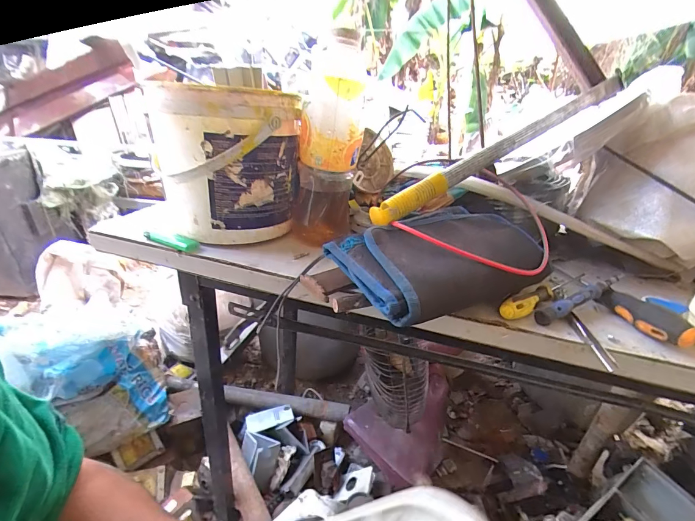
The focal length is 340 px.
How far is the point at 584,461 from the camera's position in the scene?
2.894 feet

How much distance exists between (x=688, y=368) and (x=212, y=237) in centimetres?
52.7

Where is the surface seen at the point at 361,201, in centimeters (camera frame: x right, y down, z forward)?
(2.3, -9.5, 55.2)

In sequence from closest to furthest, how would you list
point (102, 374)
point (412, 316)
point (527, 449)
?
1. point (412, 316)
2. point (102, 374)
3. point (527, 449)

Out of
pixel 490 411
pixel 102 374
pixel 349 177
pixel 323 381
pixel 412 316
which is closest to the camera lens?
pixel 412 316

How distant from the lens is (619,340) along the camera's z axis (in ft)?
1.146

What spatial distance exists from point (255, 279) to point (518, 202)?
14.74 inches

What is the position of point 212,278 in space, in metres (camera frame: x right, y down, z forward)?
(-0.172, 0.023, 0.437)

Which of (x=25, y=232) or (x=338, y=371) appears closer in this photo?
(x=338, y=371)

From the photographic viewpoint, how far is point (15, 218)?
4.756ft

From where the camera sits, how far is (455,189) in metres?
0.485

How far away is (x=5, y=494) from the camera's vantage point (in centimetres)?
20.8

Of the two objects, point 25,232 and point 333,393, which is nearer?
point 333,393

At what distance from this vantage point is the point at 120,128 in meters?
1.637

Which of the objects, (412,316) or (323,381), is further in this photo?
(323,381)

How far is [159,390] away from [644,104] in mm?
1115

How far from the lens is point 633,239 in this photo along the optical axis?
1.472 ft

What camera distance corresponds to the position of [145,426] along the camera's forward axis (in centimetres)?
82.0

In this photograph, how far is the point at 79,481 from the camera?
1.058 ft

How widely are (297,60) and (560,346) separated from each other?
2307 millimetres

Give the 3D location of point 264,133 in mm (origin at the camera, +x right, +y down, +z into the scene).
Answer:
(-97, -148, 400)

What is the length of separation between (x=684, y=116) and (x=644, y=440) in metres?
1.069

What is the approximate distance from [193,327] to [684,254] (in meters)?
0.659
